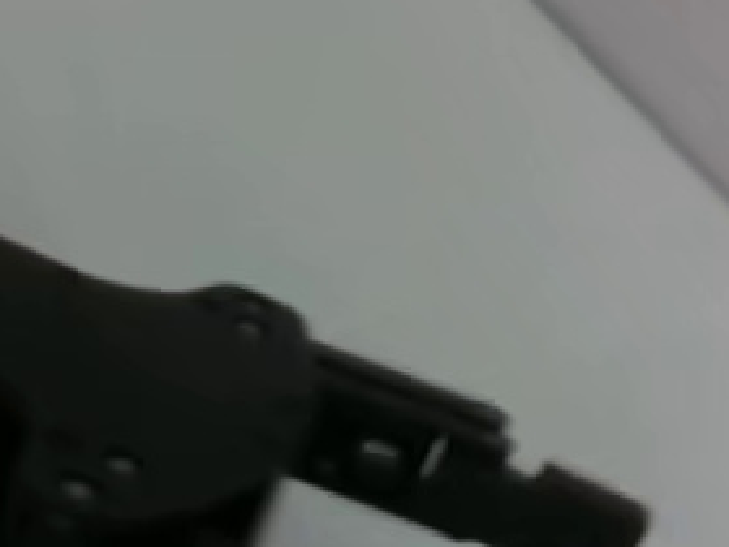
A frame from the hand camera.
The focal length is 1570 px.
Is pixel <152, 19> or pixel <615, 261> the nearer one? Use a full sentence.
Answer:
In the depth comparison of pixel <152, 19> and pixel <615, 261>, the closer one is pixel <615, 261>.
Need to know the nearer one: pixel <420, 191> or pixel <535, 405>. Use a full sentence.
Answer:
Between pixel <420, 191> and pixel <535, 405>, the lens is nearest to pixel <535, 405>.
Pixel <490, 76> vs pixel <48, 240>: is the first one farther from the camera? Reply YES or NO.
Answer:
YES
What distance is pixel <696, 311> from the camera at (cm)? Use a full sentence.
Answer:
The camera is separated from pixel <696, 311> by 48 centimetres.
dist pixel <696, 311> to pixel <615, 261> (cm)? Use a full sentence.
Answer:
The distance separating pixel <696, 311> and pixel <615, 261> is roughly 3 centimetres.
